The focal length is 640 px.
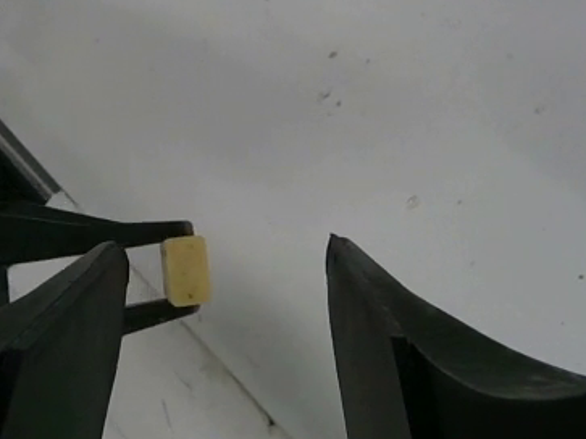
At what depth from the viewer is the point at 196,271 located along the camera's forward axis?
208 millimetres

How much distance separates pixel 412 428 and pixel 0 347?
0.172 feet

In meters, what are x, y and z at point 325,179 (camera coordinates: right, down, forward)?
(0.020, -0.025, 0.400)

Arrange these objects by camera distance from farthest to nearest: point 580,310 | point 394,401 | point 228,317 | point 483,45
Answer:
point 228,317 → point 483,45 → point 580,310 → point 394,401

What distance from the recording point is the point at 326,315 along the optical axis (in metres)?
0.393

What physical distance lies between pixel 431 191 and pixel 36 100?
0.361 meters

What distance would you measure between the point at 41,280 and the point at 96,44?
0.657 ft

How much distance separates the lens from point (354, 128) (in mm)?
393

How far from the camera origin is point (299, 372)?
39.9 centimetres

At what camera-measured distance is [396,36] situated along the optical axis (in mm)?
384

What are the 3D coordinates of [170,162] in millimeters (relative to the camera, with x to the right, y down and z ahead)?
(-90, -42, 461)

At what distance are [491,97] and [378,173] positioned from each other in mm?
76

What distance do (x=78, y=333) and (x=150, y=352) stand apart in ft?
1.192

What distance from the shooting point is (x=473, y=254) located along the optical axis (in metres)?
0.354

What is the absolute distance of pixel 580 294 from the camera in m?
0.328

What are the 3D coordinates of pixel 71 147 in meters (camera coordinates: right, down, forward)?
(-0.183, -0.059, 0.514)

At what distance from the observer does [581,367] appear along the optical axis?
0.326 meters

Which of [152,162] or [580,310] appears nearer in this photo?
[580,310]

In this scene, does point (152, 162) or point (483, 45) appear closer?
point (483, 45)

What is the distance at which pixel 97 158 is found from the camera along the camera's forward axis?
0.498m

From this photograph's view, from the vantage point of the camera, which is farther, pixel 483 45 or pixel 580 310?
pixel 483 45

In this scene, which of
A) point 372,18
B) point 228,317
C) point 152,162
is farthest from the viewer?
point 152,162

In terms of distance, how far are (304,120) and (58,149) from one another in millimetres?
233
